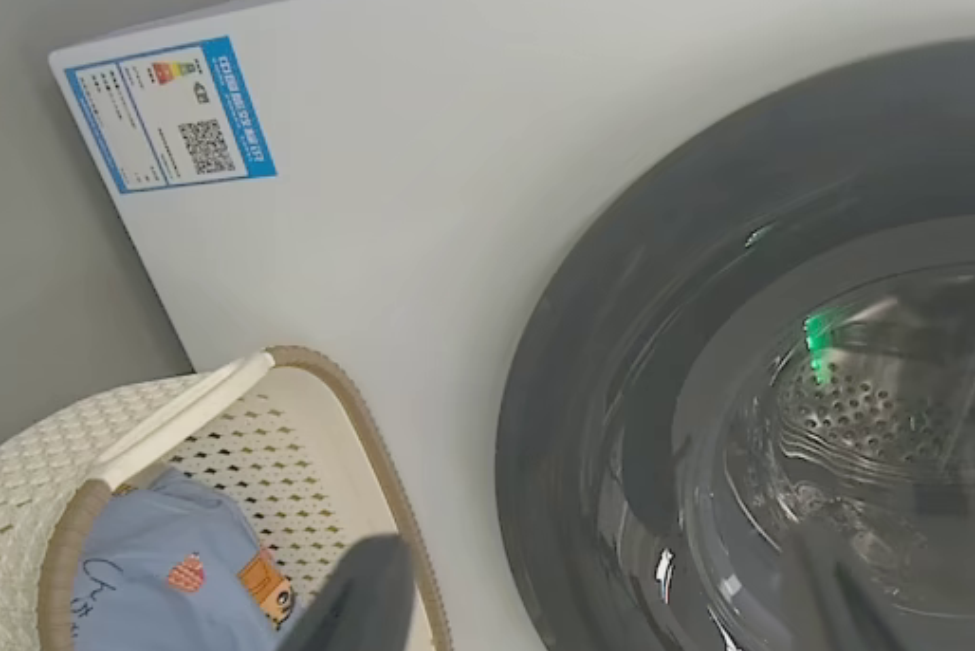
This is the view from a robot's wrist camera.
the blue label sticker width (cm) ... 6
